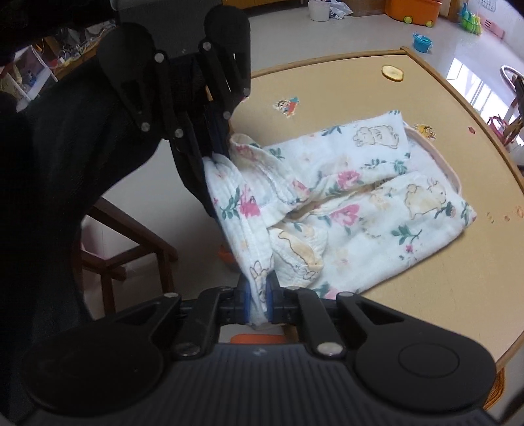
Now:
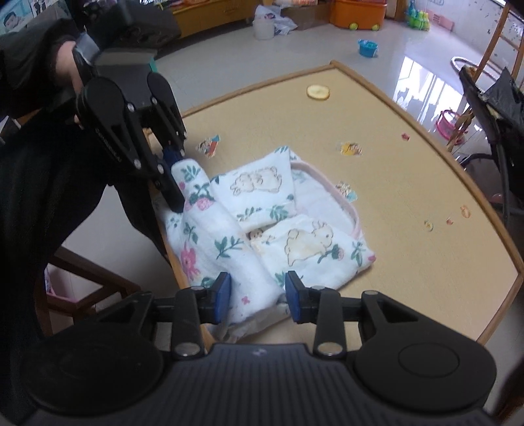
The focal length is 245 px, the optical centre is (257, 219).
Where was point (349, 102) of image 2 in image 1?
[421, 88]
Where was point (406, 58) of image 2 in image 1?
[455, 59]
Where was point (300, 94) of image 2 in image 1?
[375, 72]
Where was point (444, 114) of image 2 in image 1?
[493, 120]
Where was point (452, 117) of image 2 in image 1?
[500, 124]
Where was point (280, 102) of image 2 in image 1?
[357, 76]
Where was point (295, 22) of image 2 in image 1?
[350, 8]
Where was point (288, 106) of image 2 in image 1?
[365, 81]
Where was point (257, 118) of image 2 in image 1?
[336, 87]
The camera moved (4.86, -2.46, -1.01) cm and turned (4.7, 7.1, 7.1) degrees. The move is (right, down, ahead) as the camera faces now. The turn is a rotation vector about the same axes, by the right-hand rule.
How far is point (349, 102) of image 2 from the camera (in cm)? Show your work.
Match in image 1: (421, 88)
Lens distortion: too large to triangulate
Depth by eye ~ 32.4 cm
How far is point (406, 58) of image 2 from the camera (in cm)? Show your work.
Match in image 1: (455, 59)
Lens distortion: too large to triangulate
Depth by eye ~ 124.3 cm
